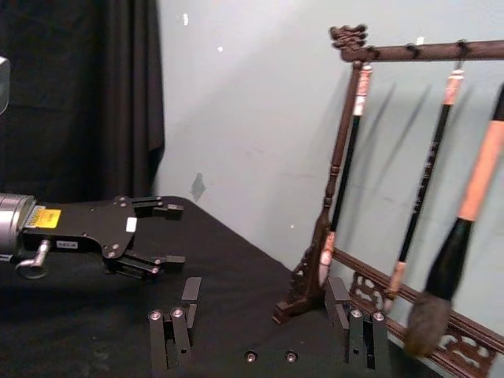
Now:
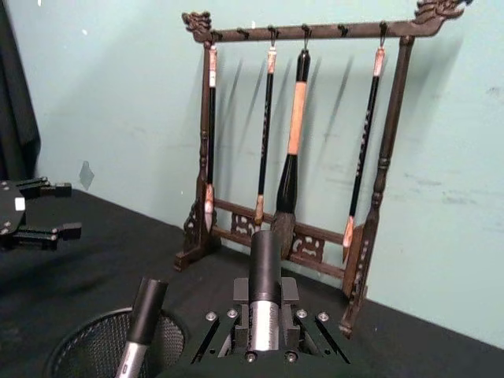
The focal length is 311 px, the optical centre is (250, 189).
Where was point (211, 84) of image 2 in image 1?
[356, 112]
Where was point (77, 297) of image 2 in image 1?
hidden
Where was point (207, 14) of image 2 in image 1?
[363, 28]
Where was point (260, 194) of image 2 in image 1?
[401, 260]
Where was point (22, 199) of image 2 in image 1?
[134, 219]
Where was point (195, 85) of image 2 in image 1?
[329, 109]
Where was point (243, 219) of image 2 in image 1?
[369, 283]
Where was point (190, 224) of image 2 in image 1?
[300, 272]
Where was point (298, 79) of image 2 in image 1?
[495, 117]
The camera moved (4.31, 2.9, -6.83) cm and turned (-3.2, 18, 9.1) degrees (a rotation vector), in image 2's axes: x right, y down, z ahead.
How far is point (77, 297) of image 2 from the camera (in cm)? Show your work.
In image 1: hidden, so can't triangulate
Depth ≈ 39.8 cm
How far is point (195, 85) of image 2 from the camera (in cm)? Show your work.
In image 1: (329, 109)
Lens distortion: small
With the camera's turn undone = (329, 109) rotated by (3.2, -18, -9.1) degrees = (216, 88)
Shift in x = 216 − 195 = 21 px
Pixels from centre = 216 − 250 = -34 px
Depth = (focal length × move right − pixels from centre × move ahead) ÷ shift = (311 × 4.31 − (-34) × (-6.83)) ÷ 21 = (1340.41 − 232.22) ÷ 21 = 1108.19 ÷ 21 = 52.8 cm
